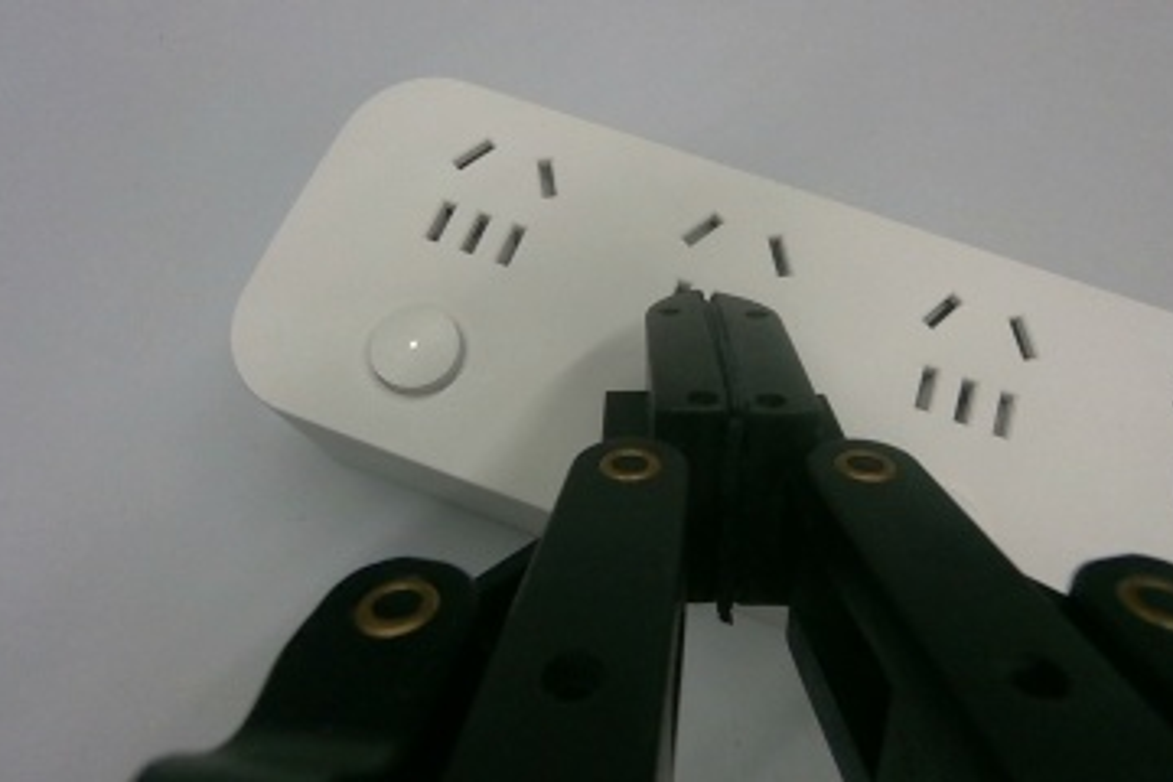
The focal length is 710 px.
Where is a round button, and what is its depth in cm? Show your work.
Position in the image: (415, 350)
Endpoints: (369, 353), (461, 353)
Span in the image = 461 − 369 = 92 px
True span ≈ 1.4 cm
Distance from the camera = focal length × true span / span in the image = 710 × 1.4 / 92 = 10.8 cm
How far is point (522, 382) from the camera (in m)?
0.112
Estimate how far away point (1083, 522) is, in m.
0.107
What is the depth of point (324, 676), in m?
0.054
